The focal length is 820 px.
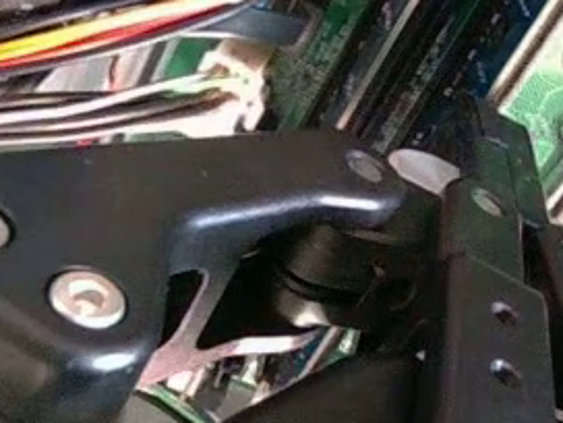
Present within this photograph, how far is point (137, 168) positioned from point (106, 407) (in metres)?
0.030

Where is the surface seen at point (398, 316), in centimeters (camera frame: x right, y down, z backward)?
(1.6, 1.4, -11.3)

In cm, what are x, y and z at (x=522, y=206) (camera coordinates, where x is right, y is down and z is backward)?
(4.0, -0.1, -13.1)

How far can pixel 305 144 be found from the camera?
0.116 m

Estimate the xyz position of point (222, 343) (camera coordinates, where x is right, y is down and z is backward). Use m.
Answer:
(-0.007, 0.017, -0.109)

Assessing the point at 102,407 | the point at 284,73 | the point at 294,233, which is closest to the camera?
the point at 102,407

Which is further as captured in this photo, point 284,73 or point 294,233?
point 284,73

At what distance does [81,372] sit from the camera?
0.073 metres

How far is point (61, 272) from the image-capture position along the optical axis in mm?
80

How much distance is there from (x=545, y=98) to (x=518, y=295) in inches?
3.71

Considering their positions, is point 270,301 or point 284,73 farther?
point 284,73

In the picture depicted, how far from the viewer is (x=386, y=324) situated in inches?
4.51

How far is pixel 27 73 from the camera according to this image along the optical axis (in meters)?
0.137

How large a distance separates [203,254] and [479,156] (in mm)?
60

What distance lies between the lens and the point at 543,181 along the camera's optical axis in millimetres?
188

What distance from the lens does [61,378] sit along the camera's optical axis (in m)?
0.073

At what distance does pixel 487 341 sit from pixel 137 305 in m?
0.036

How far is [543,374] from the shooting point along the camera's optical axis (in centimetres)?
8.5

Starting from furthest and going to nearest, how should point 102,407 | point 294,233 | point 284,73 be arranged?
1. point 284,73
2. point 294,233
3. point 102,407

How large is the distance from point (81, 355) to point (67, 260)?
12 millimetres

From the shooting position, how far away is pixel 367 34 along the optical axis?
169 mm

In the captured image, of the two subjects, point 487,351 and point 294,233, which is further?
point 294,233

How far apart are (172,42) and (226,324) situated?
0.084 metres
